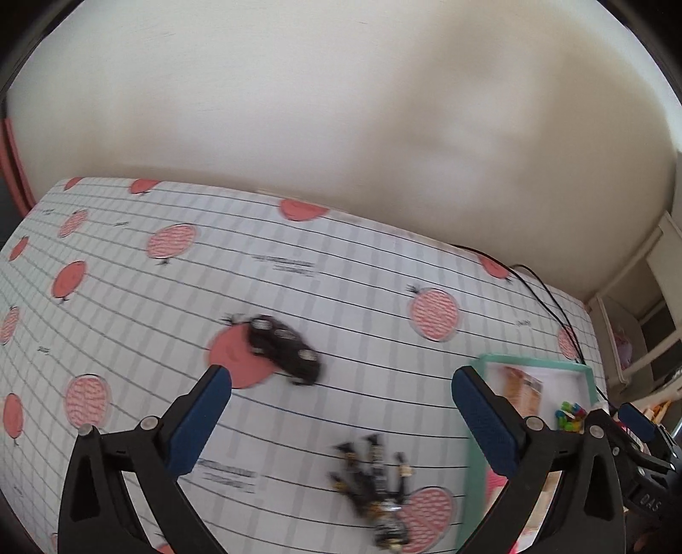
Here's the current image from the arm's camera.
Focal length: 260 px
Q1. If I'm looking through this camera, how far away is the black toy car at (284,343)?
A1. roughly 19.0 cm

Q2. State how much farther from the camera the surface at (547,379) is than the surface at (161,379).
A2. roughly 5.9 cm

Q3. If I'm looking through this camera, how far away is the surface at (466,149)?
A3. roughly 29.2 cm

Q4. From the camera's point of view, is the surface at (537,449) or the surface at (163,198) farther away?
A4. the surface at (163,198)

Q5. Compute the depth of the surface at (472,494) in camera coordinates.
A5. roughly 15.3 cm

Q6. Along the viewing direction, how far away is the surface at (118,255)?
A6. roughly 23.7 cm

